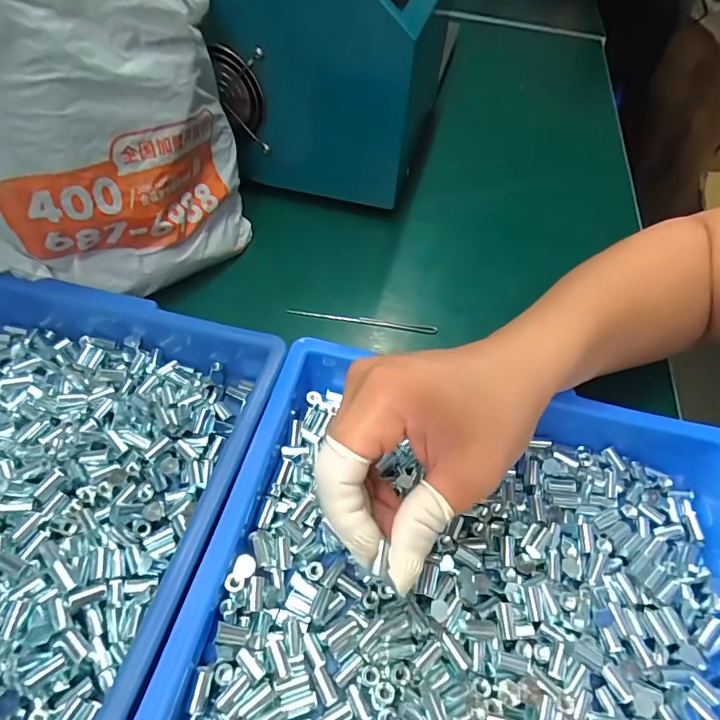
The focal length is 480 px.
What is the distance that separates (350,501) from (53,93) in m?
0.274

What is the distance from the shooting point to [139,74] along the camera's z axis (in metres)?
0.306

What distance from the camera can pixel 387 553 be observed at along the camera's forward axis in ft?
0.717

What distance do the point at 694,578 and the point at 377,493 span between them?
188 mm

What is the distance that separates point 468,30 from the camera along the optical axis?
0.957 meters

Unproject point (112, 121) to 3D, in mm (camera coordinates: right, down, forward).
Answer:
(-153, -148, 303)

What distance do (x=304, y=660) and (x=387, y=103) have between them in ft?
1.538

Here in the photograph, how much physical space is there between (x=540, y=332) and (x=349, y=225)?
0.277 metres

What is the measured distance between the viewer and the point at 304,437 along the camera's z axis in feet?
1.014

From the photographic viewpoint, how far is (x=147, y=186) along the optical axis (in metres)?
0.335

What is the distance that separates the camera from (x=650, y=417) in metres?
0.303

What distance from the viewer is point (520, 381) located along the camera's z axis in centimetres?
23.4

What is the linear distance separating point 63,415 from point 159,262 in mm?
134

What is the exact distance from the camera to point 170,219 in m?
0.365

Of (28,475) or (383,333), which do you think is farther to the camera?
(383,333)

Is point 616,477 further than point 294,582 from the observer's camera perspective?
Yes

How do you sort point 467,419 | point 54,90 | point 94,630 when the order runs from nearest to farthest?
point 467,419, point 94,630, point 54,90

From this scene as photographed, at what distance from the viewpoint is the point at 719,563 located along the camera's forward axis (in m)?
0.280

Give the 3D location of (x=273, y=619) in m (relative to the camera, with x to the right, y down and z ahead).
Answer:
(-0.044, 0.134, 0.247)

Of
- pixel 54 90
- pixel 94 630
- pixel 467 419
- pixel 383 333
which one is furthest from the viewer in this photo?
pixel 383 333

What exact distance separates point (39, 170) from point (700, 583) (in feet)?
1.475

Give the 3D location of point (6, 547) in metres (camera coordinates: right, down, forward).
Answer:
(-0.182, 0.097, 0.249)

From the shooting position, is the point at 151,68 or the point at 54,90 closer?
the point at 54,90
